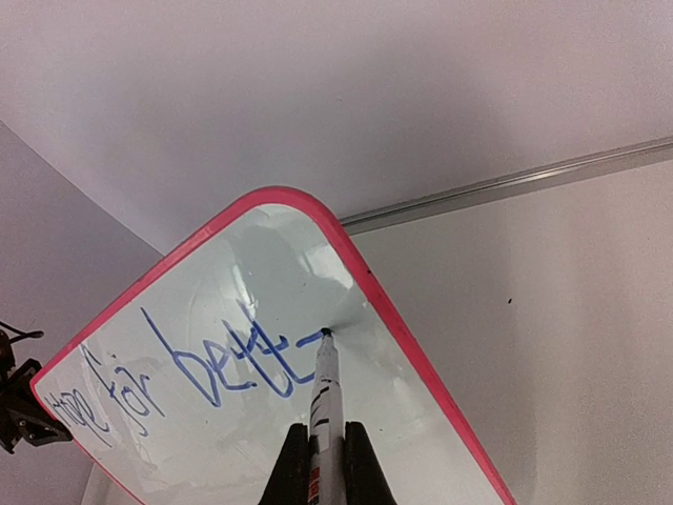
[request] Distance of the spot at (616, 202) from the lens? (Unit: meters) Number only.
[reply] 0.294
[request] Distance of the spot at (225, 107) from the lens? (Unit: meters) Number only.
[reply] 0.469
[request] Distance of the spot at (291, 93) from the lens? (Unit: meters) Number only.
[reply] 0.428
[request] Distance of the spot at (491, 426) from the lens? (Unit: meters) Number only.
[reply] 0.264
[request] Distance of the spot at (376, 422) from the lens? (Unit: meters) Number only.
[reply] 0.163
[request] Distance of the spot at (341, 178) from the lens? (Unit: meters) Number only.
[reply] 0.529
